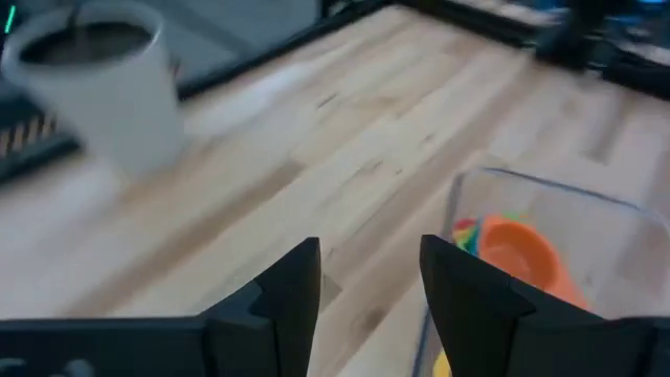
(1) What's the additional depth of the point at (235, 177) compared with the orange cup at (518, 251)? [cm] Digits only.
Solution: 13
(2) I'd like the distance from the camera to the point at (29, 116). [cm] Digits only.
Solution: 43
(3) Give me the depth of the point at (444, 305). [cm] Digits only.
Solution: 9
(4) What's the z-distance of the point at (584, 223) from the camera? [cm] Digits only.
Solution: 36
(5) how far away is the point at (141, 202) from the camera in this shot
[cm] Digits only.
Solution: 37
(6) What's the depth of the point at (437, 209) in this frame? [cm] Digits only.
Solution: 37
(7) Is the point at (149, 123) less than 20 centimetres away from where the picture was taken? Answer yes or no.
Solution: no
